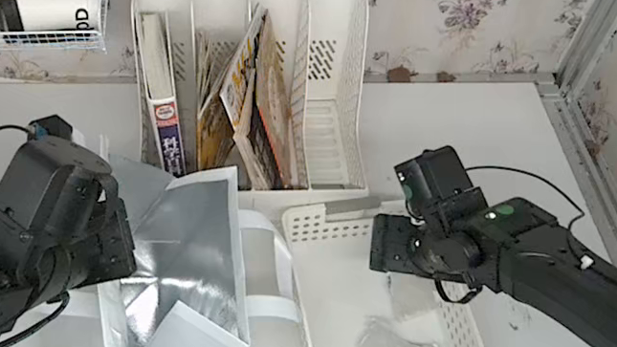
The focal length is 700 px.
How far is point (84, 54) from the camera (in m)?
1.232
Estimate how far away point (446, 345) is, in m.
0.914
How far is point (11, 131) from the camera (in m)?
0.563
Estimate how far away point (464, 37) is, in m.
1.219
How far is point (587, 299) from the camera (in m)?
0.528
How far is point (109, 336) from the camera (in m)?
0.596
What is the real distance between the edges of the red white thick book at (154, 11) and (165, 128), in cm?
19.1
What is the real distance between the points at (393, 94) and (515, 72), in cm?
24.0
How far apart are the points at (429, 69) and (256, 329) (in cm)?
59.3
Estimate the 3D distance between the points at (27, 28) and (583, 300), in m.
0.729
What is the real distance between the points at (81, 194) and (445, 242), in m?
0.353
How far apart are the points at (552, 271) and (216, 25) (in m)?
0.615
